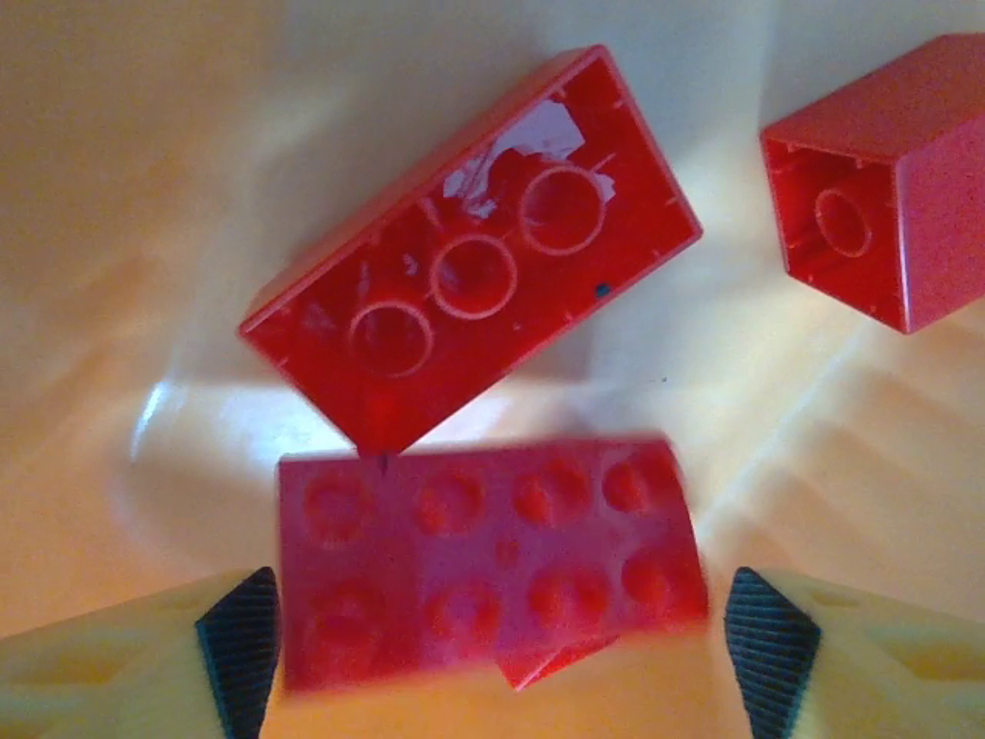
- TCP correction for the red lego seen at <878, 168>: Right: 2.2 inches, up: 2.4 inches.
- TCP approach offset of the red lego seen at <878, 168>: 1.0 inches.
